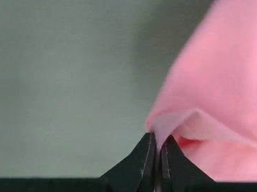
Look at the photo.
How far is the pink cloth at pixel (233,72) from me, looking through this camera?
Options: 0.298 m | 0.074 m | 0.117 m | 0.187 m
0.187 m
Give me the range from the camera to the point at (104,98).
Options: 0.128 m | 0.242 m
0.242 m
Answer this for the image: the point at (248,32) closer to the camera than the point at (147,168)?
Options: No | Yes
No
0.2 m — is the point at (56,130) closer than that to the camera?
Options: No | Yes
No
